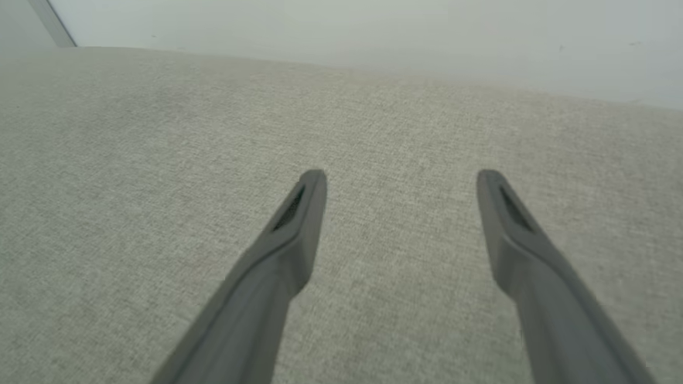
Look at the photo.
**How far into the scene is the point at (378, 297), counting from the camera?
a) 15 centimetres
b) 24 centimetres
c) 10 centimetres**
a) 15 centimetres

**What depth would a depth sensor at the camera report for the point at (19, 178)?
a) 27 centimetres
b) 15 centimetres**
a) 27 centimetres

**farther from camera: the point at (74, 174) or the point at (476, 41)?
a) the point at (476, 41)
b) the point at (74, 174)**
a) the point at (476, 41)

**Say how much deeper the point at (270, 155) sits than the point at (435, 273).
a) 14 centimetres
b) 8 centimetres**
b) 8 centimetres

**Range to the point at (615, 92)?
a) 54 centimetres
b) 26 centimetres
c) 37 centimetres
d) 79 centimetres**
c) 37 centimetres

